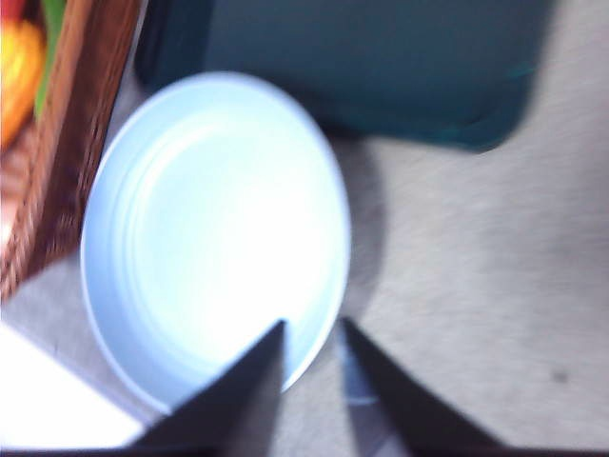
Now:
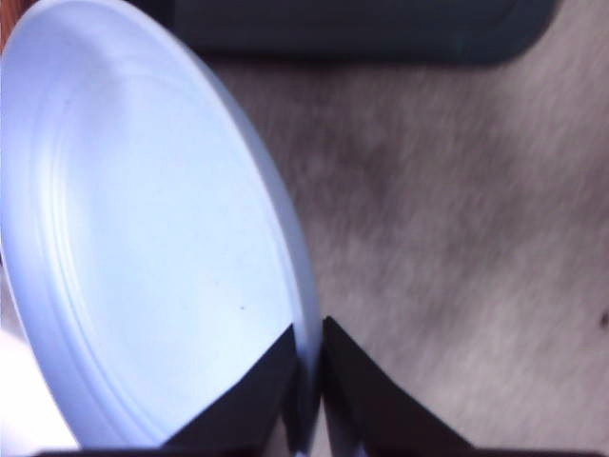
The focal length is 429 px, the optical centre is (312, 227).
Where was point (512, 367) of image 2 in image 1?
[482, 408]
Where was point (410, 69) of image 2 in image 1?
[408, 147]
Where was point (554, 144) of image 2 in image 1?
[523, 222]
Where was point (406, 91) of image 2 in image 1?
[404, 165]
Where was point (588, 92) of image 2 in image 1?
[553, 182]
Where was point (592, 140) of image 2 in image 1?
[554, 222]
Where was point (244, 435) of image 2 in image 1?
on the gripper
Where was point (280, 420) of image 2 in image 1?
on the gripper
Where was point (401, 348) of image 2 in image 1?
hidden
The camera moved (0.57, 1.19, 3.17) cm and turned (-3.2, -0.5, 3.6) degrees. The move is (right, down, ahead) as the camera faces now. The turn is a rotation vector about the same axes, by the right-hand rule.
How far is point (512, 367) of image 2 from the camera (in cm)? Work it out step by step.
In image 1: (482, 408)
Lens distortion: small
Corrected for the turn = (482, 408) rotated by (3.2, 0.5, -3.6) degrees = (493, 370)
Disparity in x = 493 − 512 = -19 px
Pixels from centre = 493 − 312 = 181 px
Depth = (focal length × move right − pixels from centre × move ahead) ÷ disparity = (429 × 0.57 − 181 × 3.17) ÷ (-19) = (244.53 − 573.77) ÷ (-19) = -329.24 ÷ (-19) = 17.3 cm
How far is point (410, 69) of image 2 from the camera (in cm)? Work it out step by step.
In image 1: (408, 147)
Lens distortion: small
Corrected for the turn = (408, 147) rotated by (3.2, 0.5, -3.6) degrees = (407, 116)
Disparity in y = 116 − 69 = 47 px
Pixels from centre = 116 − 227 = -111 px
Depth = (focal length × move down − pixels from centre × move ahead) ÷ disparity = (429 × 1.19 − (-111) × 3.17) ÷ 47 = (510.51 − (-351.87)) ÷ 47 = 862.38 ÷ 47 = 18.3 cm
